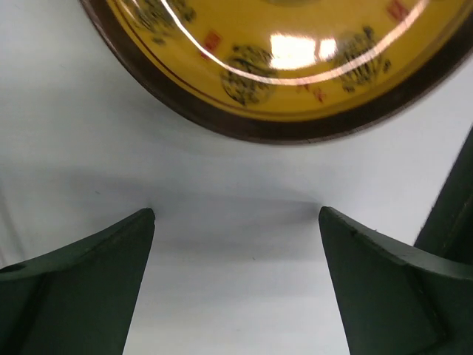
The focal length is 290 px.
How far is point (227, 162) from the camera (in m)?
0.134
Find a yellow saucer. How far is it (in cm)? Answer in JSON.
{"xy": [260, 70], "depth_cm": 11.3}
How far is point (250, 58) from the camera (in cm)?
11.1
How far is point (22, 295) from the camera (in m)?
0.061
